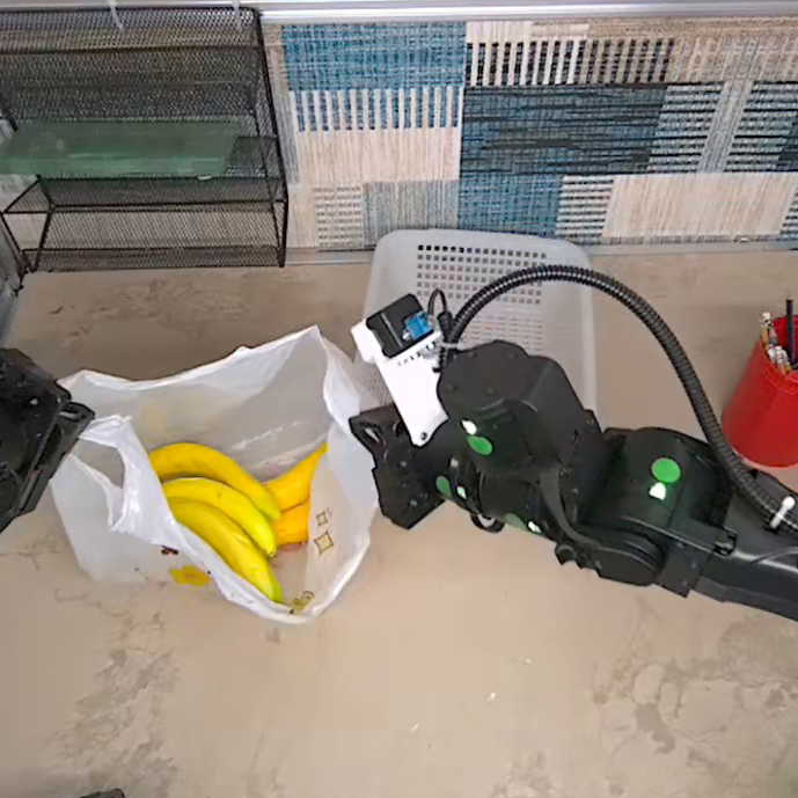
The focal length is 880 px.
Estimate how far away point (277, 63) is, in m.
1.044
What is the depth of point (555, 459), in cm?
48.4
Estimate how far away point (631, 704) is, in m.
0.853
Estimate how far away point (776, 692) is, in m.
0.857
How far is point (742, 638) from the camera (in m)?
0.893
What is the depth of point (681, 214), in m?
1.240
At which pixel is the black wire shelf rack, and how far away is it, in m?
(118, 97), 1.197 m
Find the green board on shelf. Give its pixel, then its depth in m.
(122, 151), 0.963 m
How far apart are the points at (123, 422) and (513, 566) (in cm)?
46.3
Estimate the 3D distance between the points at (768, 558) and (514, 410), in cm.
15.0
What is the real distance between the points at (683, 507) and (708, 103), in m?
0.774
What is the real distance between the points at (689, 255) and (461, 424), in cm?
85.8
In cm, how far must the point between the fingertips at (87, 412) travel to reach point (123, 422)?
2.9
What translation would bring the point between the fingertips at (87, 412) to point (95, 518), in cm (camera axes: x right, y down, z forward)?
-0.2, 8.5, 2.3
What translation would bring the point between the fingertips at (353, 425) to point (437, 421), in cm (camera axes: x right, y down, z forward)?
6.1, -1.1, -8.1
